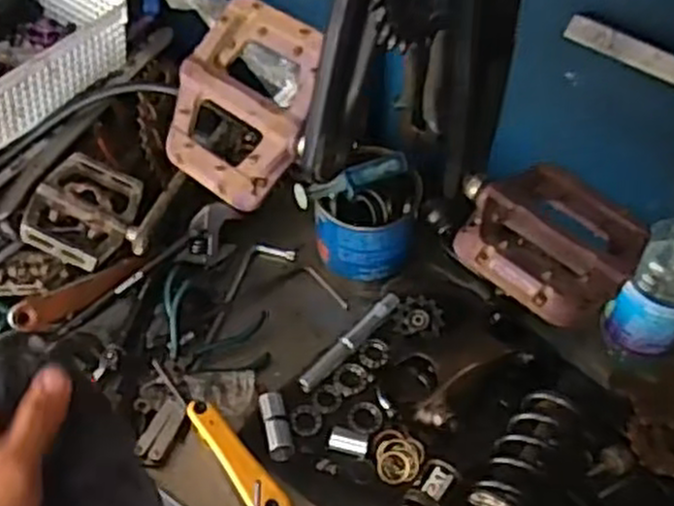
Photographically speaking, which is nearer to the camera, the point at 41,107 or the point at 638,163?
the point at 638,163

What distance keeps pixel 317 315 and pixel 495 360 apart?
0.18 meters

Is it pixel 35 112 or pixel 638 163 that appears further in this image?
pixel 35 112

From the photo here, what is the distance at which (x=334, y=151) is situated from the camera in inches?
16.61

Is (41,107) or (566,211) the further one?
(41,107)

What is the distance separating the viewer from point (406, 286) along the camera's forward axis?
75.9 cm

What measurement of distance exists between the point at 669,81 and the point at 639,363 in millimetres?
268

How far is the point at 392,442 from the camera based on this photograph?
2.187ft

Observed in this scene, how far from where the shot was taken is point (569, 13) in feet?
2.04

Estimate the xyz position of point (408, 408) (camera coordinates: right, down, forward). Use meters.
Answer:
(0.060, 0.134, 0.663)

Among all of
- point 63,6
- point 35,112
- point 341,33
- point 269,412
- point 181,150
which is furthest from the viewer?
point 63,6

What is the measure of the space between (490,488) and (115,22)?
58.1 cm

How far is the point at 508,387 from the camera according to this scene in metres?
0.69

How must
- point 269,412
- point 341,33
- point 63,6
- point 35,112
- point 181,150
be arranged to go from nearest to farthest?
point 341,33, point 181,150, point 269,412, point 35,112, point 63,6

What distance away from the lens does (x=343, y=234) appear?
0.75 metres

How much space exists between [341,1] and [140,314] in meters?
0.43

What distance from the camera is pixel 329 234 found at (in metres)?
0.75

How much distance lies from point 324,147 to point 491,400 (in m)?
0.37

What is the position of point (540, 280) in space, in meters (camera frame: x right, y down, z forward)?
(0.115, 0.016, 0.447)

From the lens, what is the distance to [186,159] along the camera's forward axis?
1.539ft

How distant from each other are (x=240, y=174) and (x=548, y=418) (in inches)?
14.26

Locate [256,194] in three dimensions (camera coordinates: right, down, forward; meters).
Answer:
(-0.047, -0.033, 0.448)

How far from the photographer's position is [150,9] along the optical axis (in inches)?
32.85
